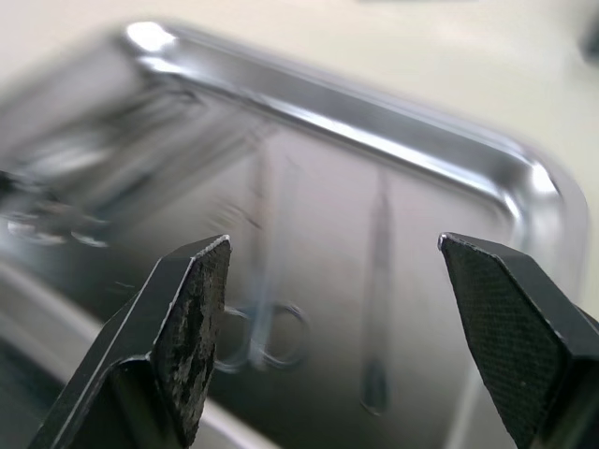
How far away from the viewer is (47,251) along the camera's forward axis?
0.568ft

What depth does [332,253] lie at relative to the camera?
0.577 feet

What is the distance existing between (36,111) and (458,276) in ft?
0.795

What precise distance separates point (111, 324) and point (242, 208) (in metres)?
0.134

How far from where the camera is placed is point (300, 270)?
169 mm

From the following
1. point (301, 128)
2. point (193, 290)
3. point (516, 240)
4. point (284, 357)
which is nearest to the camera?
point (193, 290)

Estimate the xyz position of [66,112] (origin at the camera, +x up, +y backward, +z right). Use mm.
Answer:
(67, -224, -144)

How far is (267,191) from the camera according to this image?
20.0 cm

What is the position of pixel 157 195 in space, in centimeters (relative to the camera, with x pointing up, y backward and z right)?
(1.4, -19.7, -7.7)

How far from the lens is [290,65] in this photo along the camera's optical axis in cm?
23.5

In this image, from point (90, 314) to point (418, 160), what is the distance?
7.15 inches

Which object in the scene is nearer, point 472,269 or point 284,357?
point 472,269

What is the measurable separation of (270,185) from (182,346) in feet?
0.468

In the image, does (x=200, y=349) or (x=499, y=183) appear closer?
(x=200, y=349)

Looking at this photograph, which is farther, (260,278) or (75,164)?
(75,164)

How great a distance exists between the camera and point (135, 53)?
253mm

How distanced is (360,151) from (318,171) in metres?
0.031

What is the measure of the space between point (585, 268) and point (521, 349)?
0.136 metres

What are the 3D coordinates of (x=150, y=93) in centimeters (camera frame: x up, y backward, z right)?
(8.8, -25.0, -10.3)

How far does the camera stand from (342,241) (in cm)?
18.1

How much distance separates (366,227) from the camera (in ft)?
0.610

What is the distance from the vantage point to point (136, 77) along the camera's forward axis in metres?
0.253

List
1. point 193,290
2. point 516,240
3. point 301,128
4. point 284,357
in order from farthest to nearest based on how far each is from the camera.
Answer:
point 301,128
point 516,240
point 284,357
point 193,290
